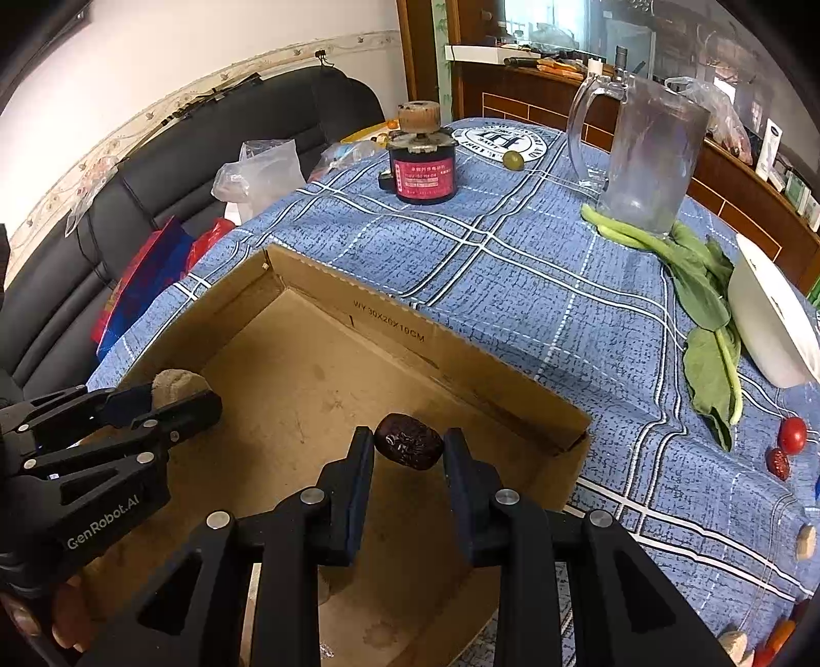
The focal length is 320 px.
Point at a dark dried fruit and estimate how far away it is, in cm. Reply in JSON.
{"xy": [405, 440], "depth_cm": 11.6}
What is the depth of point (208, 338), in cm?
17.2
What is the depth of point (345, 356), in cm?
16.8
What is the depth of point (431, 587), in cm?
10.2
